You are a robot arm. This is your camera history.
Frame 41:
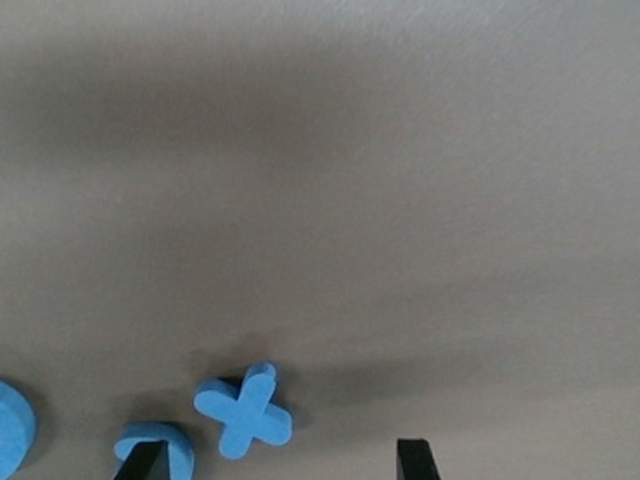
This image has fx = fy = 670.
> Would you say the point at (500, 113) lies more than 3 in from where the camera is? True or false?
true
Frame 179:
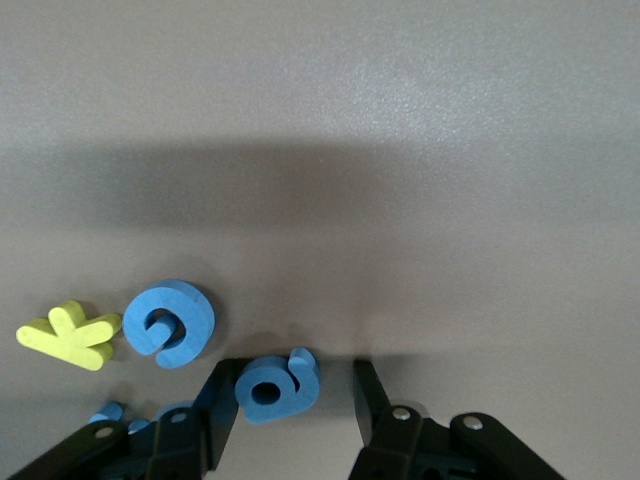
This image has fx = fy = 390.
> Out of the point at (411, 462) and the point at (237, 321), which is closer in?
point at (411, 462)
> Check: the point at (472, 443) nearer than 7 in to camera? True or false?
true
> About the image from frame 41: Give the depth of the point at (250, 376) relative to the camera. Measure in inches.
7.6
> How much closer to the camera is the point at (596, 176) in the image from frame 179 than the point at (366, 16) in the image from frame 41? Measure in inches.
1.5
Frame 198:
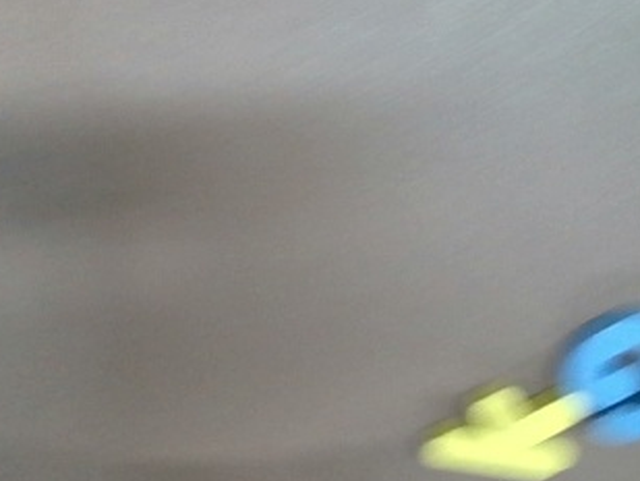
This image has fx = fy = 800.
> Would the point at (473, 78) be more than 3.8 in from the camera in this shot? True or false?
true
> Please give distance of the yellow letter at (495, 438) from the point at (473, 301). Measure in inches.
1.4
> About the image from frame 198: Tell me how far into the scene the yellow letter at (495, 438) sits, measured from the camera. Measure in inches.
8.1
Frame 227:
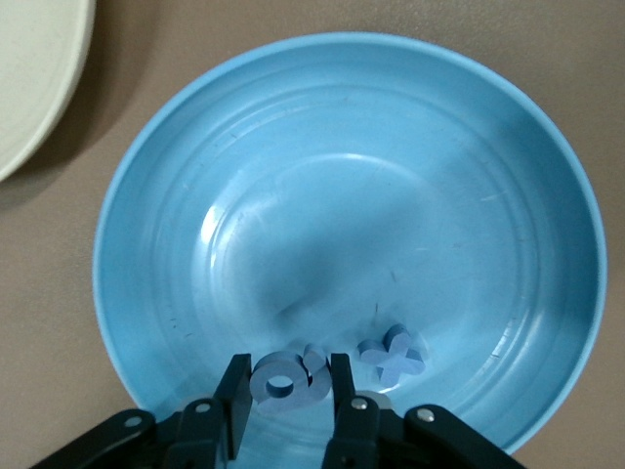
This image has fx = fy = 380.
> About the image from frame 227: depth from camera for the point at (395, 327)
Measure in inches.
6.7
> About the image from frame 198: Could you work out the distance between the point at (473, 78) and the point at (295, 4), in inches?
1.7
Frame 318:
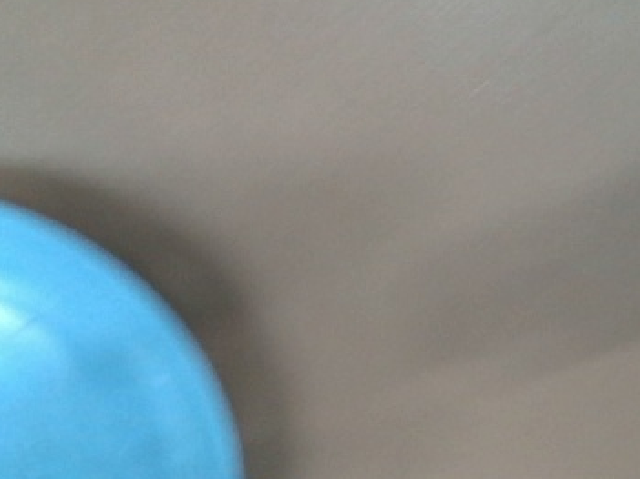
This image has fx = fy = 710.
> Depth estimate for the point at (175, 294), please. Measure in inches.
9.6
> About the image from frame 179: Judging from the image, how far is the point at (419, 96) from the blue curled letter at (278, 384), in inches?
4.5
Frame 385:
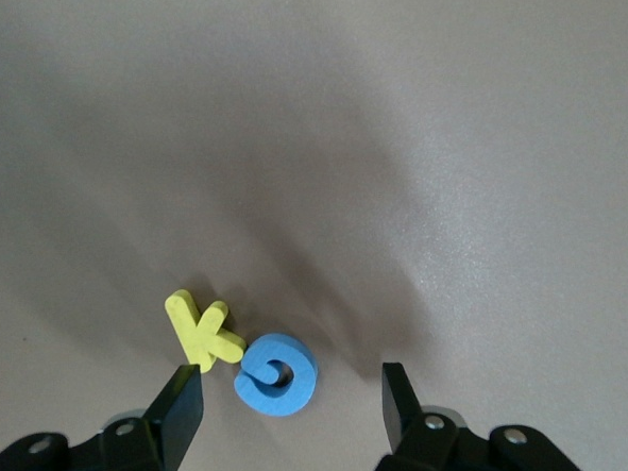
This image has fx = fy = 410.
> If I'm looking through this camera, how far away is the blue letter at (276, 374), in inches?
6.2
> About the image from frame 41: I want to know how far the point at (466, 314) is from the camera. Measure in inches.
7.7
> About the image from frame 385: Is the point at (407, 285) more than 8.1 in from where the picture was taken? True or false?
false
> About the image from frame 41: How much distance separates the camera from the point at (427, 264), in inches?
7.5
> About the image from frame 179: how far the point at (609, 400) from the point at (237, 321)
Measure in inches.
6.0
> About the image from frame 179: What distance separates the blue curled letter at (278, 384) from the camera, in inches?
5.7
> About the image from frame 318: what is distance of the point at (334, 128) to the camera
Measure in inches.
9.1
